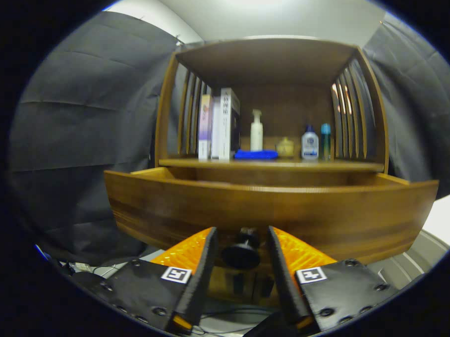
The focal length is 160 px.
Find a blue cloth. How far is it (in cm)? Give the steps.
Position in the image: (255, 155)
Endpoints: (234, 155), (278, 155)
Span in pixels = 278 - 234 = 44 px
Physical span: about 13.7 cm
Depth = focal length * physical span / span in pixels = 160 * 13.7 / 44 = 49.8 cm
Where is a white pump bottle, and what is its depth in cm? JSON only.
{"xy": [256, 131], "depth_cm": 56.1}
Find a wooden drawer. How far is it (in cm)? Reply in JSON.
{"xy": [272, 213], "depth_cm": 15.8}
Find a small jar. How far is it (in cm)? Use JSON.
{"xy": [285, 147], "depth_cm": 55.6}
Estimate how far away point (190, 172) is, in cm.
45.3
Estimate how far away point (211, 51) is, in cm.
36.1
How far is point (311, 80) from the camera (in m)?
0.538
